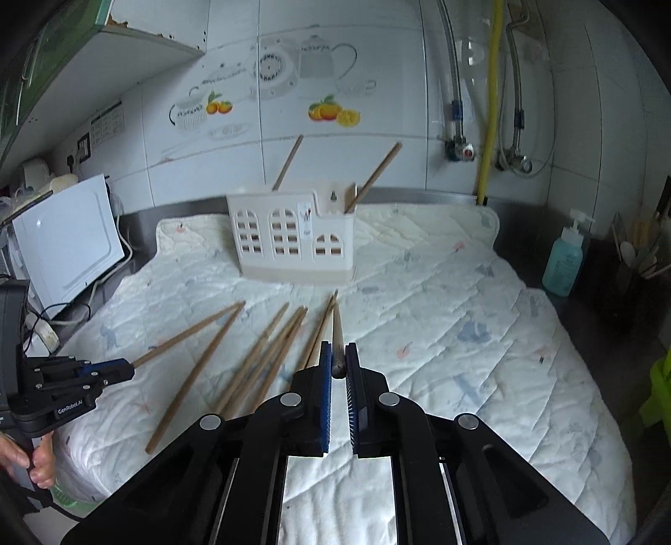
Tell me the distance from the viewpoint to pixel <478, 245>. Looks like 0.484 metres.
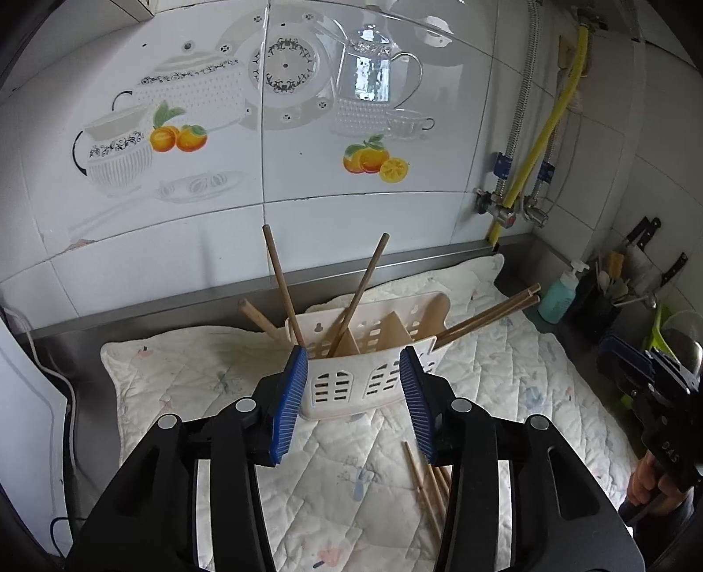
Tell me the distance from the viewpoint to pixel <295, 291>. Looks like 0.378 metres.
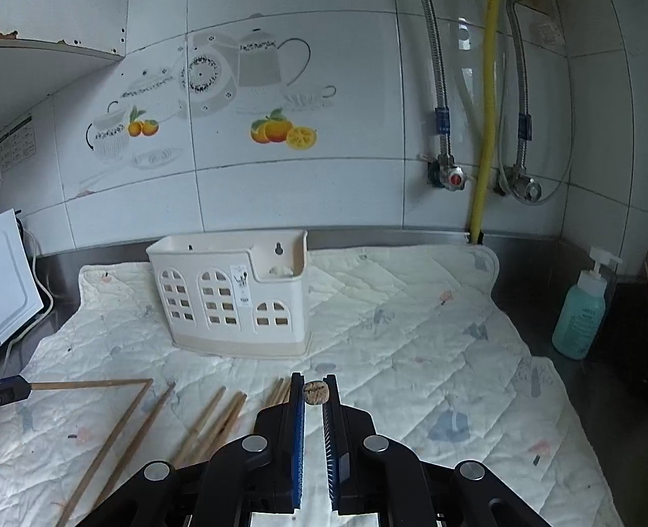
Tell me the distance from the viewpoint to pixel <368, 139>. Looks like 0.450 metres.
